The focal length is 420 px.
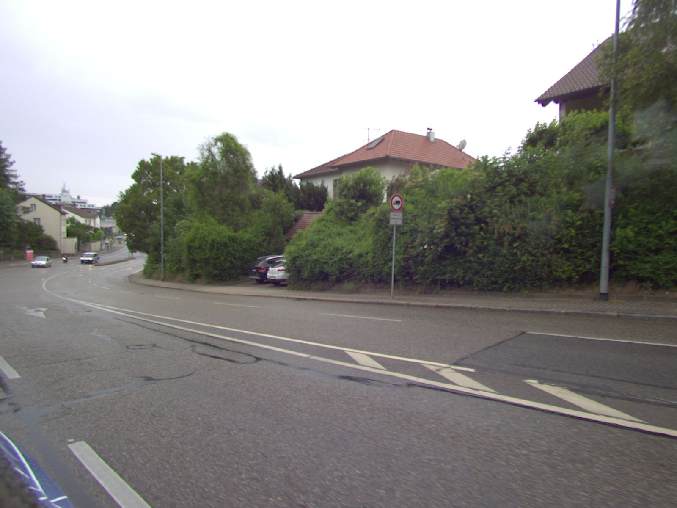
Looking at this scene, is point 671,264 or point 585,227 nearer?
point 671,264

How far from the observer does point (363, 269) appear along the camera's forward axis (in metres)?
17.5

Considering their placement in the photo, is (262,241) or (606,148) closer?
(606,148)

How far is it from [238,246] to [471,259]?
717 inches

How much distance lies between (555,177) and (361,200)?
10.6 meters

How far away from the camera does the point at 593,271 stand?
11.7 m

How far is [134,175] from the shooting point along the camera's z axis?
164 feet

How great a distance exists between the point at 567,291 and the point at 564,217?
86.5 inches

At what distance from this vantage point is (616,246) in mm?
11138

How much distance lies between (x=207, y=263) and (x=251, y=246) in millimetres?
2974

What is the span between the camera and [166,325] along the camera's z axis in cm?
1079

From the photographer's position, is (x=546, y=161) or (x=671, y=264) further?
(x=546, y=161)

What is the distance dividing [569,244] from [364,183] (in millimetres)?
11829

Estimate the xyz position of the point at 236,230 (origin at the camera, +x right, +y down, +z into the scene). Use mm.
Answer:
(-7403, -1633, 31139)

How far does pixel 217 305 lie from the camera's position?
16.9 m

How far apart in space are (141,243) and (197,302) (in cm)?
3238

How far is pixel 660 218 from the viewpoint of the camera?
432 inches

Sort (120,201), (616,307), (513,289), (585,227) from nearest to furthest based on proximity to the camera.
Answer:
(616,307) → (585,227) → (513,289) → (120,201)

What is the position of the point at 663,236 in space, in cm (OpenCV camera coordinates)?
(859, -45, 1076)

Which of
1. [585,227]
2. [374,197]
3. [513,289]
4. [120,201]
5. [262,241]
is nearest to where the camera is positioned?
[585,227]

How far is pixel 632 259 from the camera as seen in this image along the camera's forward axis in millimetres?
11197

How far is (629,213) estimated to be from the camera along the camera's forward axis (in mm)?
11332

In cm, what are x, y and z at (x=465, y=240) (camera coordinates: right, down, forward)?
(424, -43, 1387)
